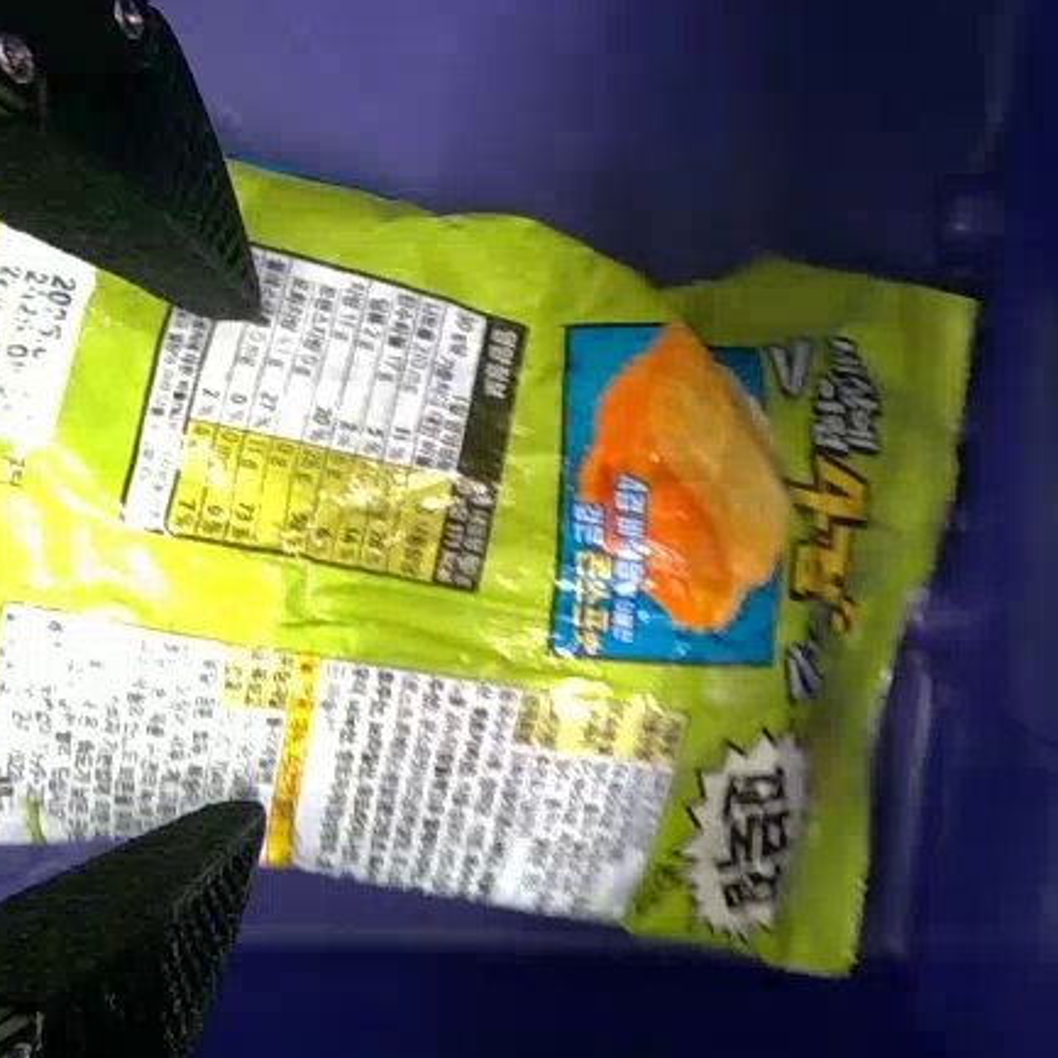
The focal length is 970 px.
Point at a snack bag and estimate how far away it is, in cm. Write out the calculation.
Position in the image: (463, 682)
Edge pixels: (359, 880), (417, 208)
Size in the image = sqrt((417 - 359)**2 + (880 - 208)**2) = 674 px
Actual size ~ 13.8 cm
Distance = focal length * actual size / size in the image = 970 * 13.8 / 674 = 19.9 cm
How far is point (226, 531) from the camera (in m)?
0.180
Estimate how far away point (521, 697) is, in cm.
19.6
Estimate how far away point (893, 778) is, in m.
0.253
